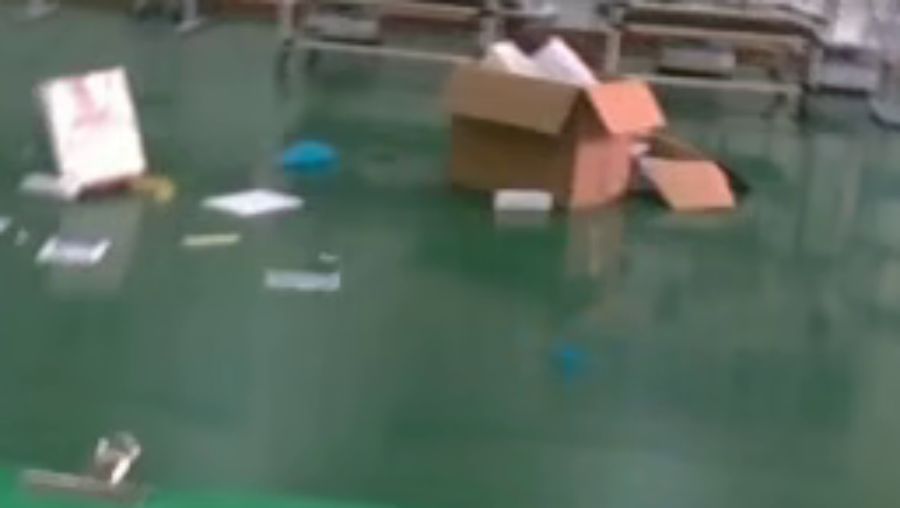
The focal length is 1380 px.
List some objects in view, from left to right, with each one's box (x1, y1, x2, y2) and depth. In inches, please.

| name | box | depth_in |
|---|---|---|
| small cardboard scrap | [39, 67, 147, 193] | 163.5 |
| flattened cardboard box | [445, 63, 665, 210] | 169.7 |

